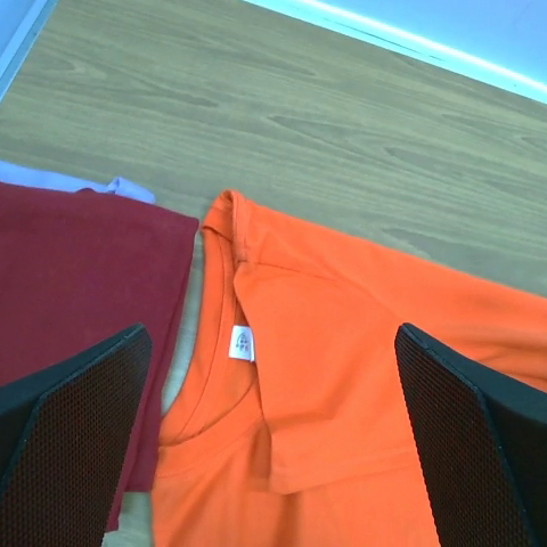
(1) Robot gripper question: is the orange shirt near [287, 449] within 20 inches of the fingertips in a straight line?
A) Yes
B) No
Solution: A
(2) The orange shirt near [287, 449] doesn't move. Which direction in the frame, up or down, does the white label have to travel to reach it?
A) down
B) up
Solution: A
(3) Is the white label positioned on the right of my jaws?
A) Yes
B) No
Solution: B
